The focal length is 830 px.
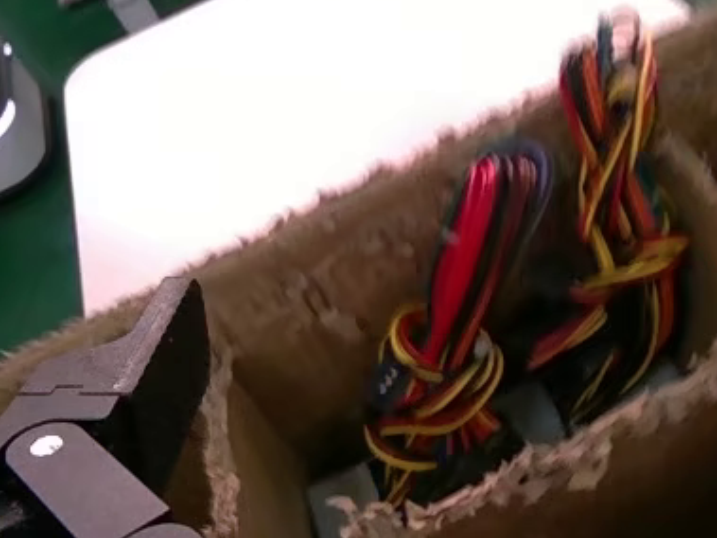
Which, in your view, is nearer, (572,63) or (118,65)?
(572,63)

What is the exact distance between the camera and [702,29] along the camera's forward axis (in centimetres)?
29.5

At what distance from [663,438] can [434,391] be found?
85 mm

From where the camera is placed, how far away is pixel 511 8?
0.77m

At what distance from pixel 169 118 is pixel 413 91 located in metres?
0.25

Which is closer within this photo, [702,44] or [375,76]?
[702,44]

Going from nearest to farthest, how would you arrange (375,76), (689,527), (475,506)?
1. (475,506)
2. (689,527)
3. (375,76)

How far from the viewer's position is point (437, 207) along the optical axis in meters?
0.30

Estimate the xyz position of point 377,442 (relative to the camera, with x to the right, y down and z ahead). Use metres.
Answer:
(0.008, 0.067, 0.321)

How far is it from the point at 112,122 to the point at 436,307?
25.70 inches

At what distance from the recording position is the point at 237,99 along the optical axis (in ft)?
2.69

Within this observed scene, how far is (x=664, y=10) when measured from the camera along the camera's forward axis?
706 mm

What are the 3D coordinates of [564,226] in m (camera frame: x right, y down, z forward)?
(0.079, -0.016, 0.311)

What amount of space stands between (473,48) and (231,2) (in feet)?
1.05

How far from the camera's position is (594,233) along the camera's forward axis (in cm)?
28.5

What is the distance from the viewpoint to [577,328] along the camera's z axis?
0.30 metres

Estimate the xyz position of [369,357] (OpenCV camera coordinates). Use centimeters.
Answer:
(0.5, 3.5, 33.6)

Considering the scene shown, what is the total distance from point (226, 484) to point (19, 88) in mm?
1882

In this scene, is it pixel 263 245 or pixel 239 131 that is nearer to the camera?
pixel 263 245

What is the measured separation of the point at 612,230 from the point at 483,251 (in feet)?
0.18

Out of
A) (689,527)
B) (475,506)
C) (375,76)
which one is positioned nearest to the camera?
(475,506)

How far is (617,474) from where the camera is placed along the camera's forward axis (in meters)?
0.25

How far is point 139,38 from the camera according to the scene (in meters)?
0.95
